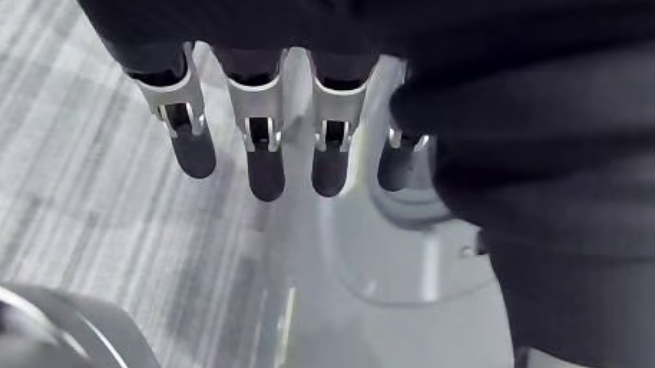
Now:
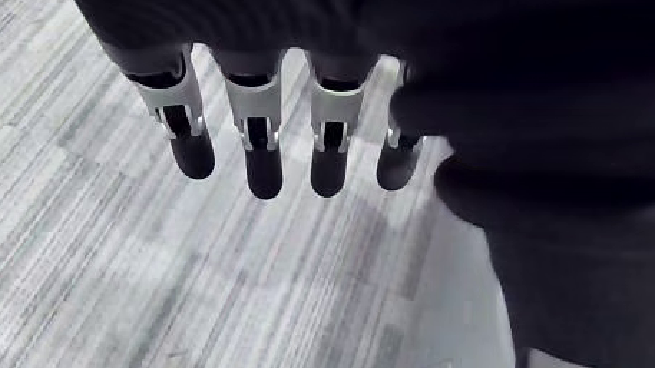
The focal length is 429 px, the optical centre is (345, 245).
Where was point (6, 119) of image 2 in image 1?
out of view
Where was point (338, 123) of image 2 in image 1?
on the gripper
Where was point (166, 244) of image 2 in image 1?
[2, 188]
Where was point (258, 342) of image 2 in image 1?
[116, 279]
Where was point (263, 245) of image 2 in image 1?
[112, 188]
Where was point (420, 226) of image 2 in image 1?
hidden
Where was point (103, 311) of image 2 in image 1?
out of view
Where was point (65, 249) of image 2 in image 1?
out of view
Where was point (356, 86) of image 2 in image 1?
on the gripper
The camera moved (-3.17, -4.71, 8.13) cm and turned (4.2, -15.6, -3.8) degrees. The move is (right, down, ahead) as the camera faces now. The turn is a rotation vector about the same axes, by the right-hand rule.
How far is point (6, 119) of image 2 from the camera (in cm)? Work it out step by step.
Match in image 1: out of view, so can't triangulate
Depth by eye ≈ 56.4 cm
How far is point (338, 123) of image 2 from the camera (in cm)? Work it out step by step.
Match in image 1: it moves with the camera, so can't triangulate
Depth by eye ≈ 13.4 cm
